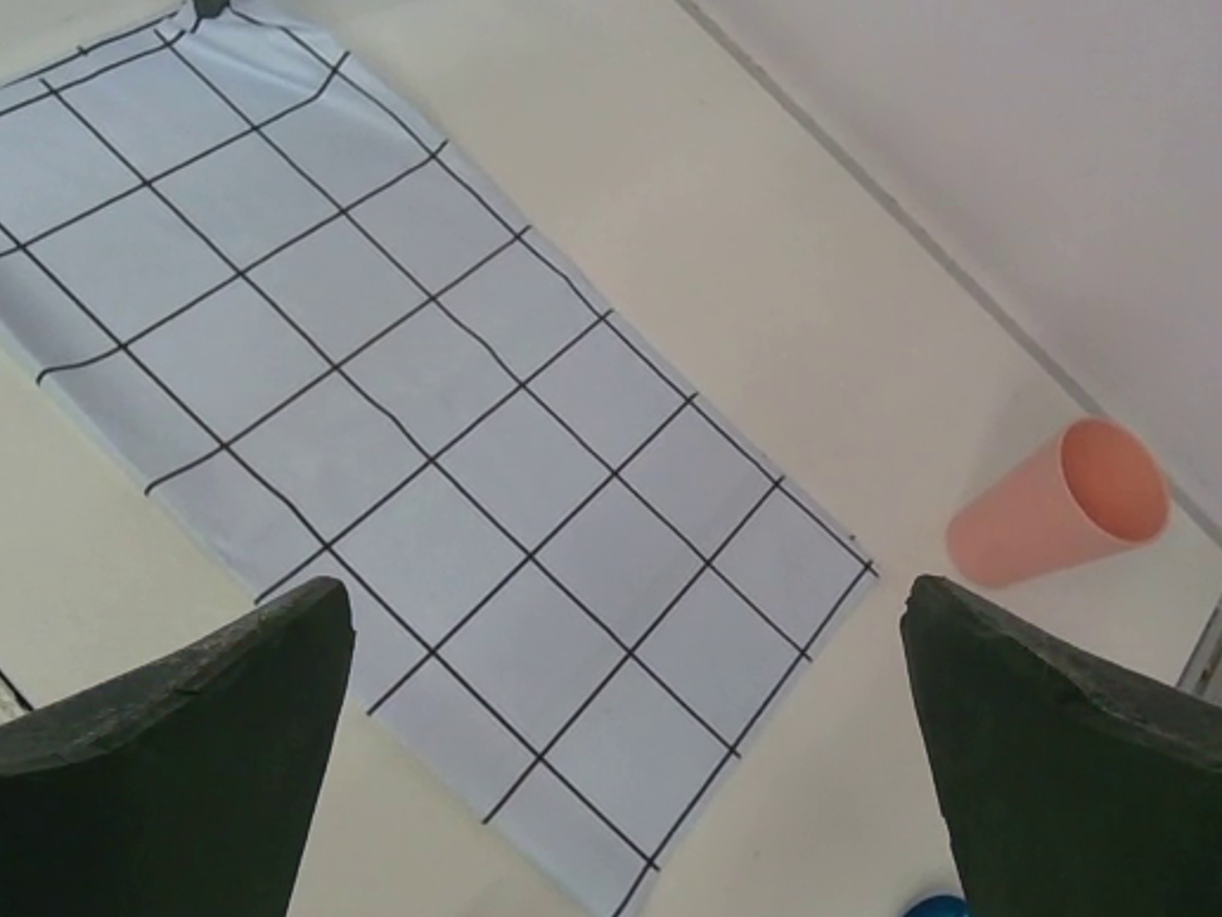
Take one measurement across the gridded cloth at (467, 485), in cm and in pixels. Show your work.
True size: about 60.2 cm
Edge pixels: (46, 69), (740, 755)
Size in the image = sqrt((740 - 46)^2 + (755 - 69)^2) = 976 px
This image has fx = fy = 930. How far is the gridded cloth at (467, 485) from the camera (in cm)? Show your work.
Distance from the camera = focal length * true size / size in the image = 930 * 60.2 / 976 = 57.4 cm
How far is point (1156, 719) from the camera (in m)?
0.088
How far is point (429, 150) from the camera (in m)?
0.649
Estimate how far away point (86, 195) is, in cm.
54.8
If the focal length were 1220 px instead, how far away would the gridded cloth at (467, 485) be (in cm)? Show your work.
Distance from the camera = focal length * true size / size in the image = 1220 * 60.2 / 976 = 75.2 cm
